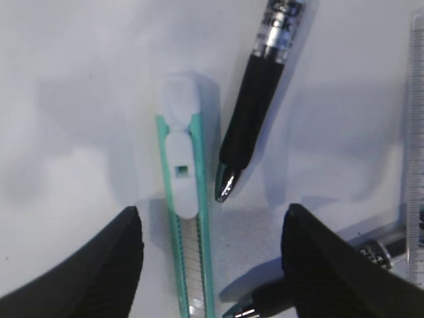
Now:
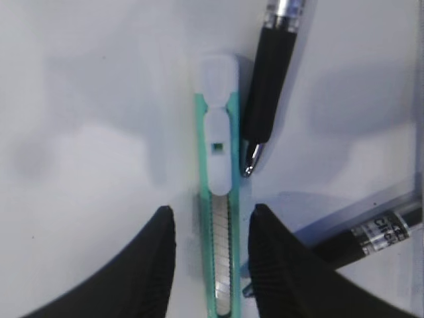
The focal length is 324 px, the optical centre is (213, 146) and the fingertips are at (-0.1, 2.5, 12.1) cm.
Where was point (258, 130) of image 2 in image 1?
[237, 155]
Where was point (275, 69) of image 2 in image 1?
[260, 98]
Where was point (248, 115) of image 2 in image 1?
[228, 140]
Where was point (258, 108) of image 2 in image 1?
[239, 134]
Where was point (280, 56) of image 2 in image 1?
[267, 85]
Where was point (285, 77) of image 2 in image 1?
[269, 105]
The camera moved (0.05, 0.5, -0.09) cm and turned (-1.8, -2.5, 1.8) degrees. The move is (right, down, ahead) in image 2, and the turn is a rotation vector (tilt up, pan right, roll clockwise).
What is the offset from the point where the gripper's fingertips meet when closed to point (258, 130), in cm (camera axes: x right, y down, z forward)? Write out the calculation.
In image 1: (237, 155)
Lens distortion: small
Without the rotation = (237, 155) rotated by (1.8, 2.5, -1.8) degrees = (251, 144)
Parallax in y = 144 − 130 = 14 px
Pixels from centre = 144 − 146 = -2 px
Depth = (focal length × move down − pixels from centre × move ahead) / parallax = (324 × 0.5 − (-2) × (-0.09)) / 14 = (162 − 0.18) / 14 = 161.82 / 14 = 11.6 cm
Right of the camera = (x − centre x) × depth / focal length = (258 − 213) × 11.6 / 324 = 1.6 cm
Down from the camera = (y − centre y) × depth / focal length = (130 − 146) × 11.6 / 324 = -0.6 cm
From the fingertips = (right, down, depth) − fingertips = (1.6, -0.6, 11.6) − (-0.1, 2.5, 12.1) = (1.7, -3.1, -0.5) cm
Would closing now pinch that exact spot? no
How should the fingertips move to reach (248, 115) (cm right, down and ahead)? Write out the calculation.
In image 1: (228, 140)
Lens distortion: small
Without the rotation = (228, 140) rotated by (1.8, 2.5, -1.8) degrees = (242, 129)
Parallax in y = 129 − 115 = 14 px
Pixels from centre = 129 − 146 = -17 px
Depth = (focal length × move down − pixels from centre × move ahead) / parallax = (324 × 0.5 − (-17) × (-0.09)) / 14 = (162 − 1.53) / 14 = 160.47 / 14 = 11.5 cm
Right of the camera = (x − centre x) × depth / focal length = (248 − 213) × 11.5 / 324 = 1.2 cm
Down from the camera = (y − centre y) × depth / focal length = (115 − 146) × 11.5 / 324 = -1.1 cm
From the fingertips = (right, down, depth) − fingertips = (1.2, -1.1, 11.5) − (-0.1, 2.5, 12.1) = (1.3, -3.6, -0.6) cm
Would closing now pinch that exact spot? no
